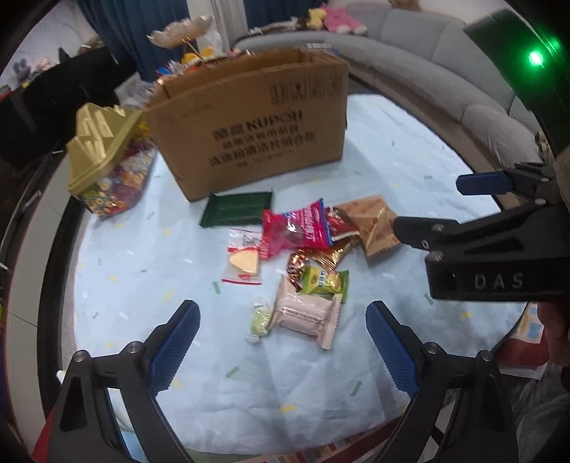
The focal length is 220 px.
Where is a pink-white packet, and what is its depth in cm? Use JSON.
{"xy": [306, 315], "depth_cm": 17.3}
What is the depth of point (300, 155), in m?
0.274
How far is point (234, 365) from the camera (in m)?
0.178
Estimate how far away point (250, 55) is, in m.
0.245
